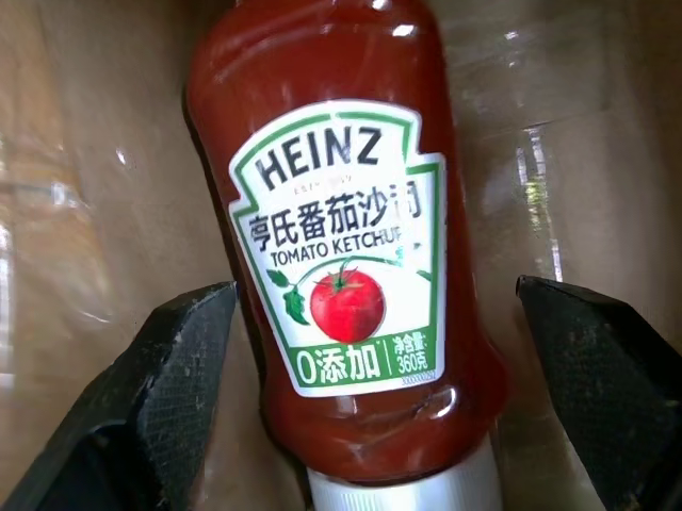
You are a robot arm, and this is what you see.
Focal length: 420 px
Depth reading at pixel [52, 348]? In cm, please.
approx. 8.2 centimeters

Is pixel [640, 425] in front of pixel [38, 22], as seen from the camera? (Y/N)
Y

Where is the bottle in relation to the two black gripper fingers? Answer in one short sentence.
The bottle is between the two black gripper fingers.

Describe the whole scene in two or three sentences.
A red Heinz tomato ketchup bottle with a white cap lies on a brown surface that has shiny, tape-like patches. Its white and green label shows a tomato along with English and Chinese text. Two black gripper fingers reach in from the left and right sides of the view.

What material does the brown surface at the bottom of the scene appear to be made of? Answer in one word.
Cardboard

